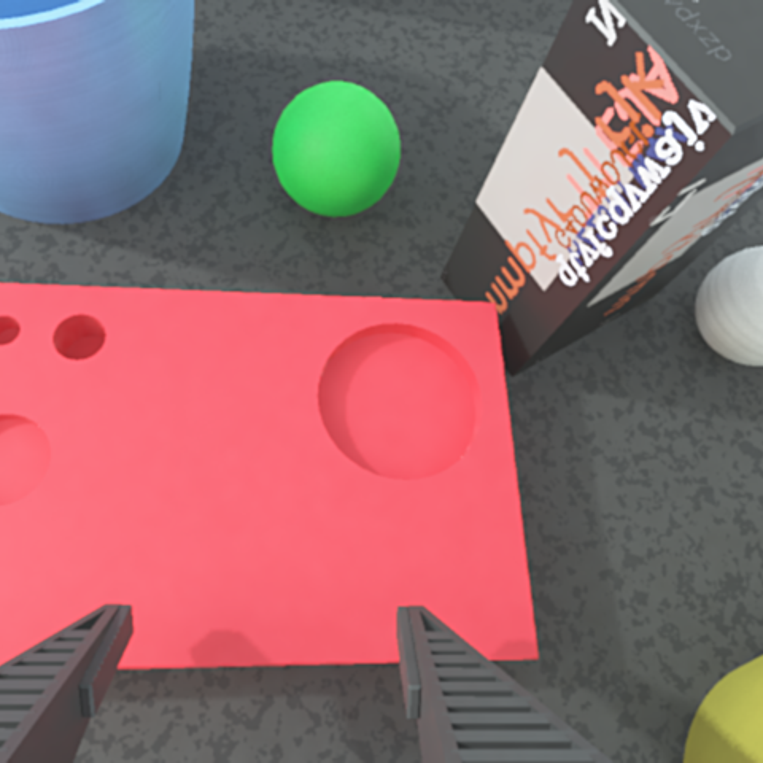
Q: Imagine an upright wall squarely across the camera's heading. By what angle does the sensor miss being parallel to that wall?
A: 66°
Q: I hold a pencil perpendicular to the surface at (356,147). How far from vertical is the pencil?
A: 38°
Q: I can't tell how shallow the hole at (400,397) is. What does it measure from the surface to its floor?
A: 0.7 cm
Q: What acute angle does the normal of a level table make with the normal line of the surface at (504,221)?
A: 90°
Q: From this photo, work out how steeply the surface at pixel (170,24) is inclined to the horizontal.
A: 85°
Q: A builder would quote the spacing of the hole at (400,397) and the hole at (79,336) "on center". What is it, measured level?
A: 9.1 cm
